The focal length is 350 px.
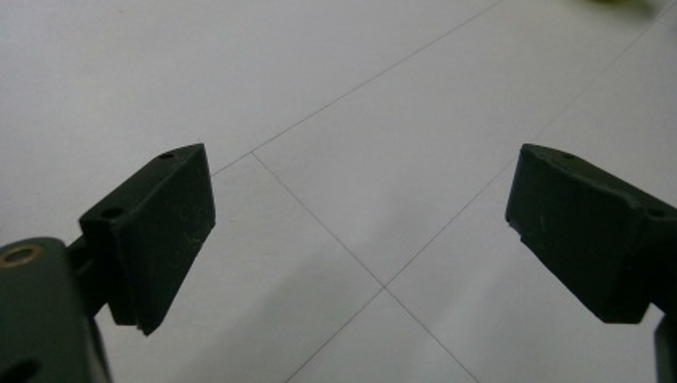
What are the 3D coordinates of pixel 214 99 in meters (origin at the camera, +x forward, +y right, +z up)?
(0.191, -0.068, 0.051)

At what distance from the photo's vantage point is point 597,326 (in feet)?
0.447

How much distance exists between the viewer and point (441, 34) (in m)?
0.237

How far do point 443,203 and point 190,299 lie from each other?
115mm

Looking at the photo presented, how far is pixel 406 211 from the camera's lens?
0.520ft

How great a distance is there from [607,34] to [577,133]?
11.8cm

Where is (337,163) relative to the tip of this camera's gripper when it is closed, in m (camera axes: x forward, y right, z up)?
(0.063, -0.005, 0.009)

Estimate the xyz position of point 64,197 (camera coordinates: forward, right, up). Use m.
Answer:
(0.152, -0.121, -0.002)

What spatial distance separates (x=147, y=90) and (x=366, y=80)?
124 mm

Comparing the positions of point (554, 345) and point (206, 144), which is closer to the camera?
point (554, 345)

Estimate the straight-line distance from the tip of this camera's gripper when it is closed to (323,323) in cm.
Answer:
6.0

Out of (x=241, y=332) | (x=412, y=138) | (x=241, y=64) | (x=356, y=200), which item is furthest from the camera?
(x=241, y=64)

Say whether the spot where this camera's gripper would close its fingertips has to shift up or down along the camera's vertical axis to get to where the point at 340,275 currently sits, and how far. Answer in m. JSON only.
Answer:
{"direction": "down", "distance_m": 0.039}

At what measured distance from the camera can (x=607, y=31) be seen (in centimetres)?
25.3

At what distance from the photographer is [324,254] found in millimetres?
145

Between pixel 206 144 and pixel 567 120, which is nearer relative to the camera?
pixel 206 144

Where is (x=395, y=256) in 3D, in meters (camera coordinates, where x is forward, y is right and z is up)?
(0.147, 0.024, -0.027)

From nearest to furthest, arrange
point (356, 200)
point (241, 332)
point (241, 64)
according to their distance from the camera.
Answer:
1. point (241, 332)
2. point (356, 200)
3. point (241, 64)

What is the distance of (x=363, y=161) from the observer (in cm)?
17.3

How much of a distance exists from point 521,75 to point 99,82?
25.3 centimetres

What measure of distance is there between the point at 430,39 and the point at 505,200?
128 millimetres

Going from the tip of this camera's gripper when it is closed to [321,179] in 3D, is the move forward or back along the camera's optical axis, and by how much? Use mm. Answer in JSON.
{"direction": "forward", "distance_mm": 58}

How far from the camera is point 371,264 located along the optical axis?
144mm

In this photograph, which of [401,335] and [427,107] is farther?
[427,107]

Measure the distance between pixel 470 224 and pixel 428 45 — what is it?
133mm

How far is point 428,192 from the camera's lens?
6.50 inches

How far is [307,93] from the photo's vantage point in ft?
0.647
